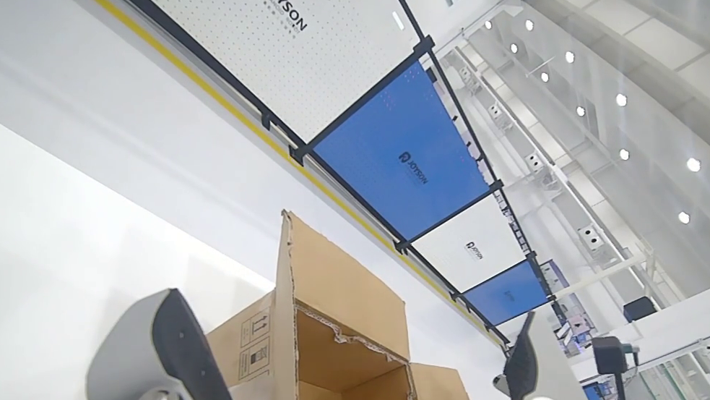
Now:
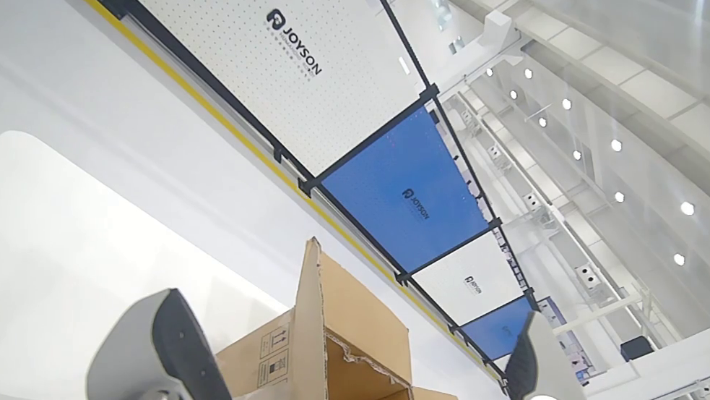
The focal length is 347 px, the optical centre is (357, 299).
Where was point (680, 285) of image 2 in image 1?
[685, 244]
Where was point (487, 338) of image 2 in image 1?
[489, 303]
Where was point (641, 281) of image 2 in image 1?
[644, 241]
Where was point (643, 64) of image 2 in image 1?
[649, 12]
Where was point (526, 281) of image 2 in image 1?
[528, 245]
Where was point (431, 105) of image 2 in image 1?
[427, 62]
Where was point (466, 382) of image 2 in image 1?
[468, 348]
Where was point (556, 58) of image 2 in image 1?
[558, 8]
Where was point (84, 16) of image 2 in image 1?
out of view
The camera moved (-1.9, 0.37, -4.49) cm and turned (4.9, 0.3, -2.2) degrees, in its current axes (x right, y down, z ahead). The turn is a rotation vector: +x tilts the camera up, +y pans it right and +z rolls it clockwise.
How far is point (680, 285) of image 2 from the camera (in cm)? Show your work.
Same point in image 1: (685, 244)
Lens distortion: too large to triangulate
Depth by eye ≈ 547.2 cm
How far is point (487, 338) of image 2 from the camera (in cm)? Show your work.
Same point in image 1: (489, 303)
Lens distortion: small
Without the rotation = (489, 303) rotated by (-4.9, -0.3, 2.2) degrees = (487, 338)
Shift in x = 487 - 487 = 0 px, too small to triangulate
Depth by eye ≈ 437.4 cm
